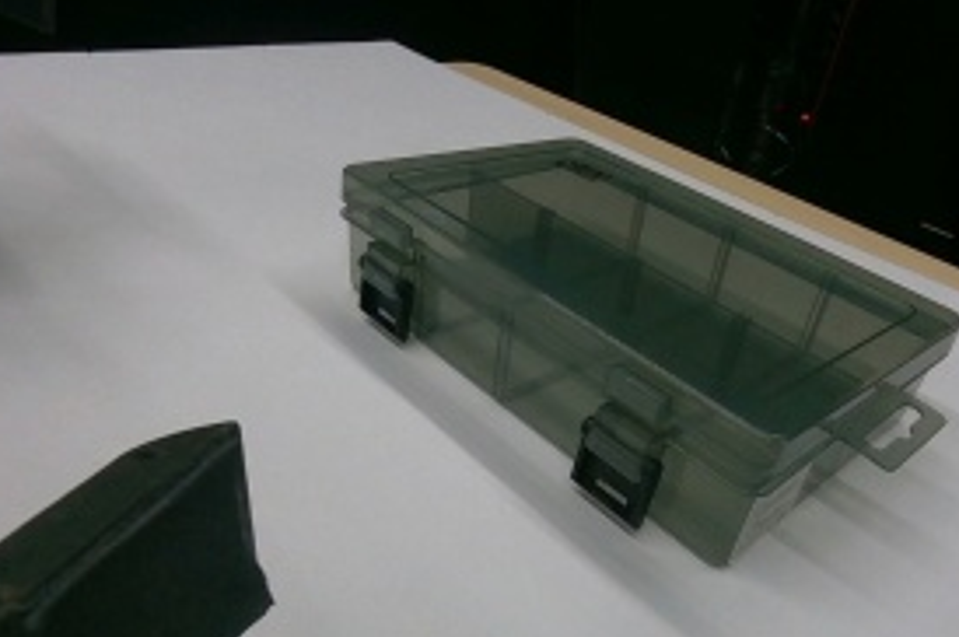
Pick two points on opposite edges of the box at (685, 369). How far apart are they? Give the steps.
Actual size ≈ 21.0 cm
Edge pixels: (345, 213), (895, 466)
Size in pixels = √((895 - 345)² + (466 - 213)²) = 605 px
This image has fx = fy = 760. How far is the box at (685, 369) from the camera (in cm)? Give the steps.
Depth = focal length × actual size / size in pixels = 760 × 21.0 / 605 = 26.4 cm
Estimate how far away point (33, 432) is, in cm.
22.3
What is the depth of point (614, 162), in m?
0.355
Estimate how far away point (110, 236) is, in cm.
32.0
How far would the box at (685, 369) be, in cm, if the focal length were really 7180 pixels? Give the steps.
Depth = focal length × actual size / size in pixels = 7180 × 21.0 / 605 = 249.2 cm
